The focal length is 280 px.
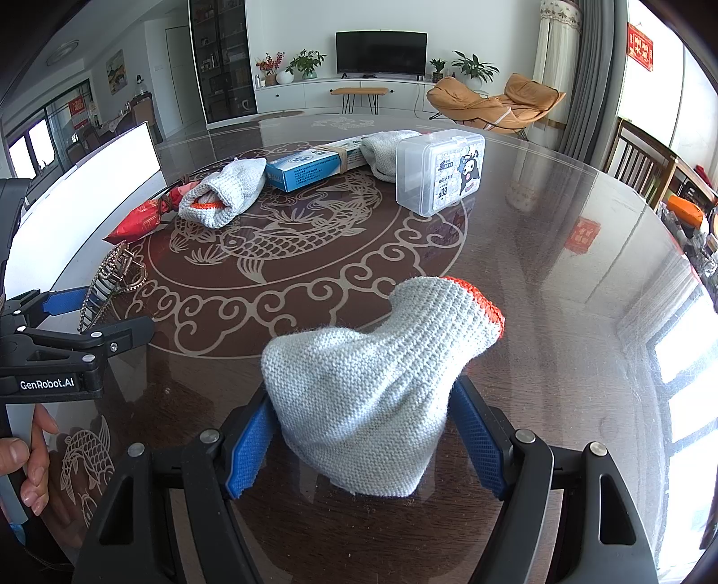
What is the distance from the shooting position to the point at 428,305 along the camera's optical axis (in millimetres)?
103

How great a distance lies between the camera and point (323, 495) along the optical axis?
0.094m

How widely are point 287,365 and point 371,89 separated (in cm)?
272.9

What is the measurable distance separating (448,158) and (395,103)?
265.7 centimetres

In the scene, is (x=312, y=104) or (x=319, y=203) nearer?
(x=319, y=203)

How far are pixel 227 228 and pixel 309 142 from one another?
216 mm

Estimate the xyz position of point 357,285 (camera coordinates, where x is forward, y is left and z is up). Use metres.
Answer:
(0.164, 0.003, 0.014)

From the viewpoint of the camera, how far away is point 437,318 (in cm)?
10.0

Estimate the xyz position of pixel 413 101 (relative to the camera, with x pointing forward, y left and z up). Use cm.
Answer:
(203.3, -47.4, 193.8)

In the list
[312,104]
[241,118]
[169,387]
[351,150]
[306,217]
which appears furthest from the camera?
[241,118]

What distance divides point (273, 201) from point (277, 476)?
0.219 meters

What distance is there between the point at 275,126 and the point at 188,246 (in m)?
0.374

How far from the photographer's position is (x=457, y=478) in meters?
0.097

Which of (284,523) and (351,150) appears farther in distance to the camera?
(351,150)

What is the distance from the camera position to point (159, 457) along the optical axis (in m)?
0.061

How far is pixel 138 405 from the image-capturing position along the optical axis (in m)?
0.112

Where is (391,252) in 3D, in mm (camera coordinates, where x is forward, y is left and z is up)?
(183, -19, 38)

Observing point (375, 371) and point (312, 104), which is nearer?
point (375, 371)

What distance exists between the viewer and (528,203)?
0.236m

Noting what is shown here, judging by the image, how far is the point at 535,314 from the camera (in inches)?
5.89

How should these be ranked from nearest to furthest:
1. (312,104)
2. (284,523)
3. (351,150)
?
(284,523) < (351,150) < (312,104)

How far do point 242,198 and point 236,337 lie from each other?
0.412 feet

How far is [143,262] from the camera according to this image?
188mm
